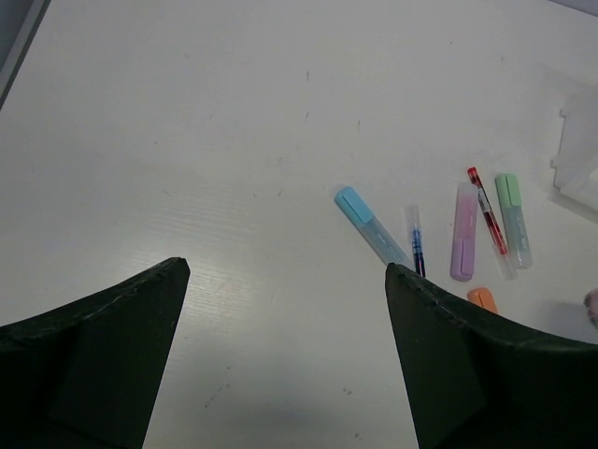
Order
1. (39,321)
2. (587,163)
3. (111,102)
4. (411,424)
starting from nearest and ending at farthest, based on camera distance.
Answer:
(39,321)
(411,424)
(111,102)
(587,163)

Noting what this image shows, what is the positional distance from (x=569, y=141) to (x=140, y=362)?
0.567 metres

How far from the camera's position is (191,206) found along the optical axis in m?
0.371

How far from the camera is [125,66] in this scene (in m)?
0.397

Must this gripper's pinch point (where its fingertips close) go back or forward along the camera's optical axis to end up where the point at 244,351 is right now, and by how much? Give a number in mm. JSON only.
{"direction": "forward", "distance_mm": 196}

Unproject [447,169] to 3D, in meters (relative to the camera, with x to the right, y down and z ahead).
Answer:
(0.181, -0.071, 0.447)

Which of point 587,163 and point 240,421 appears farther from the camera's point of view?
point 587,163

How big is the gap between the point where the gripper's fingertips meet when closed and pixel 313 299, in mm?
230

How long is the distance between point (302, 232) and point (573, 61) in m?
0.509

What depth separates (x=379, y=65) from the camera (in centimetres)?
46.9

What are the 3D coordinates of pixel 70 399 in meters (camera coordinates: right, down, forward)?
(-0.048, 0.036, 0.076)

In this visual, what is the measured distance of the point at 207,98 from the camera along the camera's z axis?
407 mm

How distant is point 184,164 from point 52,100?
148 millimetres

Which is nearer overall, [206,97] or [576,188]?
[206,97]

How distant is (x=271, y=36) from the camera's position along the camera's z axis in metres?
0.446

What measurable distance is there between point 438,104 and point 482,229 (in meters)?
0.170

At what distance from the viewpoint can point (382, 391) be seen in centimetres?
36.2

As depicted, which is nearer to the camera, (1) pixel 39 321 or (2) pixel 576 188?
(1) pixel 39 321

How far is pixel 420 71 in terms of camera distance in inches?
18.87

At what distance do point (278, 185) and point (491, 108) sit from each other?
12.50 inches

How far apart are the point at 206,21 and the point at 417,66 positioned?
0.273 meters

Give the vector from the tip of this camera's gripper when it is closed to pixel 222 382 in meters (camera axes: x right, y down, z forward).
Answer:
(-0.064, 0.125, 0.186)

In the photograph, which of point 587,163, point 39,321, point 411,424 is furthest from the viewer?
point 587,163

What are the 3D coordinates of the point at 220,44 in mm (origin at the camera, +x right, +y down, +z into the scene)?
(-93, -215, 429)

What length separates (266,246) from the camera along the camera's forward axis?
376 millimetres

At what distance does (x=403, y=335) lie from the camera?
12.4 cm

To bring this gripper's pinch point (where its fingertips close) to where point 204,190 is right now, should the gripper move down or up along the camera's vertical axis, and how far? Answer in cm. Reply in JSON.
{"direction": "up", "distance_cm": 5.5}
